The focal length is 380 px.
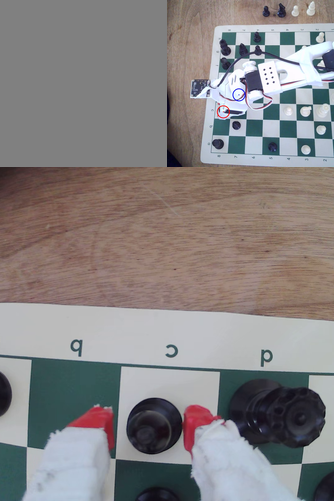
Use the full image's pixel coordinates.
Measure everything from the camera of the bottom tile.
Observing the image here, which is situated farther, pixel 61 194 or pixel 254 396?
pixel 61 194

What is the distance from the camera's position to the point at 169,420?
124mm

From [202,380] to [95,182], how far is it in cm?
10.0

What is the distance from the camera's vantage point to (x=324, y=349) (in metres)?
0.145

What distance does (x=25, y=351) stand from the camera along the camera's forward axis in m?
0.149

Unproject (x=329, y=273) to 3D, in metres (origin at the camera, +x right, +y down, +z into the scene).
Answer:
(0.071, -0.027, 0.151)

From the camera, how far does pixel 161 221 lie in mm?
157

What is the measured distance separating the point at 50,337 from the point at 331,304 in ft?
0.390

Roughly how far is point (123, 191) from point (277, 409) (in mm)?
117

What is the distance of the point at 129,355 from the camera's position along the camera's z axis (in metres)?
0.147

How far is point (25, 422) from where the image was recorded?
14.4cm

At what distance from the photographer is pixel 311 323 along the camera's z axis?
0.147 m

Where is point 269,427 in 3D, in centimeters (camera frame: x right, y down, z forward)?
(3.0, 2.7, 10.4)

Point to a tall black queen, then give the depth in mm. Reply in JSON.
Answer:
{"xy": [281, 413], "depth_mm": 94}

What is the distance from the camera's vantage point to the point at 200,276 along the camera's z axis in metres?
0.152

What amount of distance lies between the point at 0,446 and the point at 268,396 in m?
0.110
